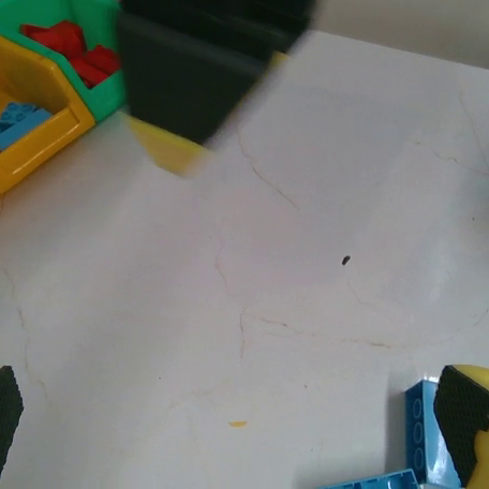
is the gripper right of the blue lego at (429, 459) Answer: nope
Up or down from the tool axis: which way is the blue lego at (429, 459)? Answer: down
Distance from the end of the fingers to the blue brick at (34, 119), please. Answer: around 40.0 centimetres
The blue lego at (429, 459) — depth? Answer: around 25.7 centimetres
